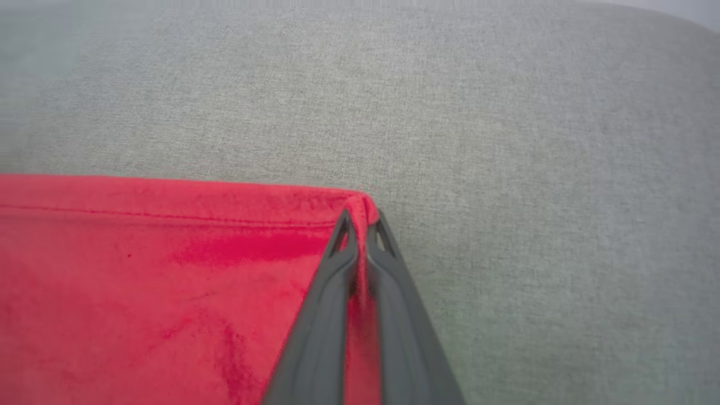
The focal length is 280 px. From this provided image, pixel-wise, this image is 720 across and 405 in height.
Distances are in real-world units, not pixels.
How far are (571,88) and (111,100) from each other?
13.68 inches

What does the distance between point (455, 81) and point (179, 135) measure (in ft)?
0.65

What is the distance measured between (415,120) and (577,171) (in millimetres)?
103

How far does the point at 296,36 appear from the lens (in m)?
0.23

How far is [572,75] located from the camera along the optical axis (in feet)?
0.63

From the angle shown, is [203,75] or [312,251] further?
[203,75]

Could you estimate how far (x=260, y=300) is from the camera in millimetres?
147

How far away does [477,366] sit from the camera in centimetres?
13.2

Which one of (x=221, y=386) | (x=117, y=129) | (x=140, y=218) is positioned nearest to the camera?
(x=221, y=386)

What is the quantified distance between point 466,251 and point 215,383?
0.15 m

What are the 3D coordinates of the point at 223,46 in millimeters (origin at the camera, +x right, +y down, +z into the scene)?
(-113, -128, 229)

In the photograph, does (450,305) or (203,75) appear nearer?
(450,305)

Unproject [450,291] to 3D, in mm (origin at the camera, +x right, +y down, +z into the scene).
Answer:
(48, 48, 144)

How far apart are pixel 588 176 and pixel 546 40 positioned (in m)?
0.12

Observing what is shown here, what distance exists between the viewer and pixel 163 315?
0.492 ft

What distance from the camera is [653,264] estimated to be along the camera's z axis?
0.466 ft

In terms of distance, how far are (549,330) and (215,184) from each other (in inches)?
7.47

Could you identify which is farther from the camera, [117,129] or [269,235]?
[117,129]

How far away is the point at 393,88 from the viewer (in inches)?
7.67

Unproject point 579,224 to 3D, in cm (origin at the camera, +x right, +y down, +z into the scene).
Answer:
(12.4, 1.5, 15.2)

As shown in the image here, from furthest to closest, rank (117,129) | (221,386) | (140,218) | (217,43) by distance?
(217,43)
(117,129)
(140,218)
(221,386)

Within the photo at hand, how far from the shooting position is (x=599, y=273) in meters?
0.14

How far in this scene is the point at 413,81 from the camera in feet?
0.64
